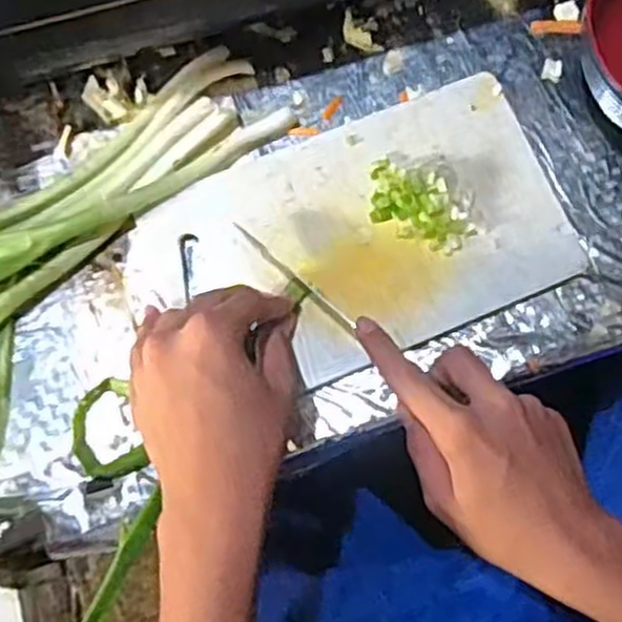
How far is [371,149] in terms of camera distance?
19.51 inches

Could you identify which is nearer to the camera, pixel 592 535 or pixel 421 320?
pixel 592 535

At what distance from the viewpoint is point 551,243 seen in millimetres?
469

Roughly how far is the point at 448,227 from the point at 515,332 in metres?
0.08

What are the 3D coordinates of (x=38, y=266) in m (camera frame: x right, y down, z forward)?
(-0.155, -0.027, 0.489)

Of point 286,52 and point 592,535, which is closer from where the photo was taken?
point 592,535

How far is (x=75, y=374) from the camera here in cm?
49.4

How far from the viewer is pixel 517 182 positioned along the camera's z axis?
0.48 m

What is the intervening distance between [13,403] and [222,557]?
0.617 ft

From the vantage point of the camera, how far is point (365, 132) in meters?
0.50

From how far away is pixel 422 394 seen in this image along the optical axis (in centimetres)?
40.1

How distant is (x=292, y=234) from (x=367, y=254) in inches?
1.85

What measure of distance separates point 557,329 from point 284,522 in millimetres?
224

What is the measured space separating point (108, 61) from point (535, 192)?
28.8 cm

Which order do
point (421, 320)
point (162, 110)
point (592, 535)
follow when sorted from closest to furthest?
point (592, 535) → point (421, 320) → point (162, 110)

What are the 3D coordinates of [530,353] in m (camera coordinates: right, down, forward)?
(0.133, 0.026, 0.462)

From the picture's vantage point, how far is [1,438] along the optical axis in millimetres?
485

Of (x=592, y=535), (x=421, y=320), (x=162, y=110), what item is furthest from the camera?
(x=162, y=110)

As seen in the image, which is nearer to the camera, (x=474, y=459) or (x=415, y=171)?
(x=474, y=459)

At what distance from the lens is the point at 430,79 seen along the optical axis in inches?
20.22

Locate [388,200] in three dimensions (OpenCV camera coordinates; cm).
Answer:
(4.9, -6.8, 48.2)

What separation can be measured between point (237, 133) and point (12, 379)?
0.651ft

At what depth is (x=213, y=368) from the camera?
39.0 centimetres
